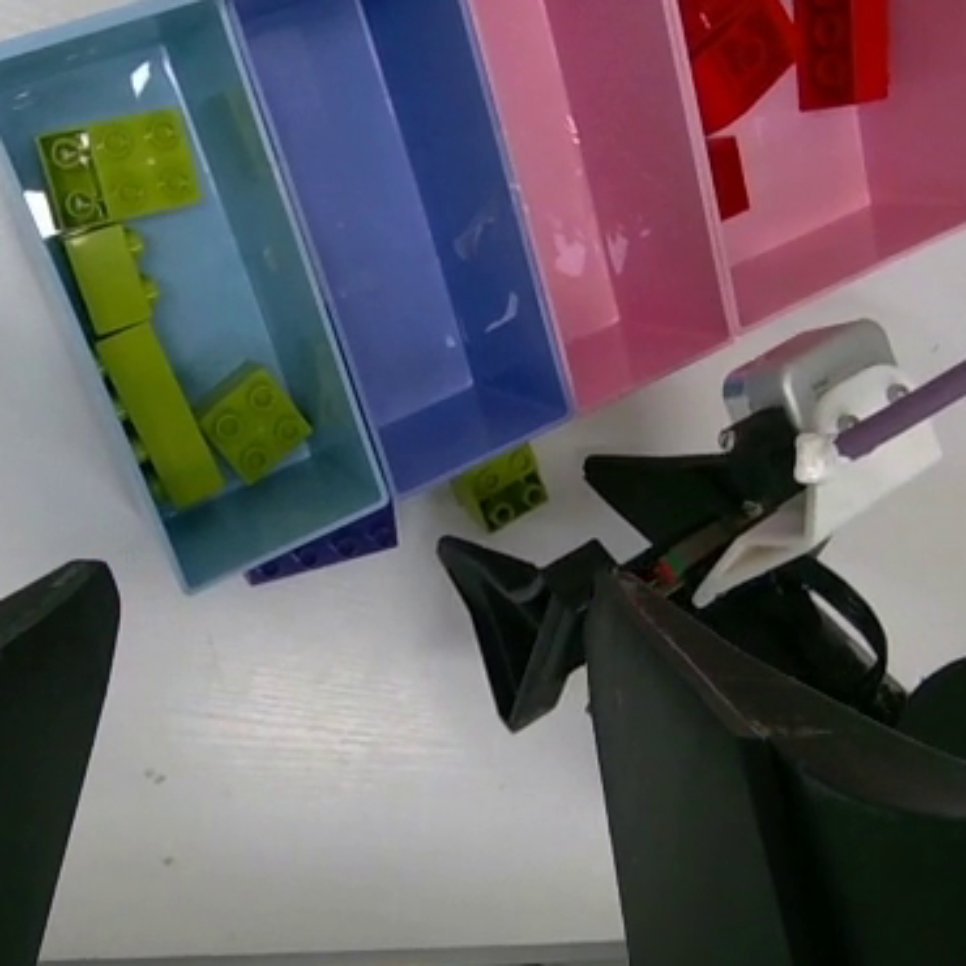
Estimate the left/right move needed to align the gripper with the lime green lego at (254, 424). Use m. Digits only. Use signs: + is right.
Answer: -0.040
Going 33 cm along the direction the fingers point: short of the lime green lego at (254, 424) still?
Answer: no
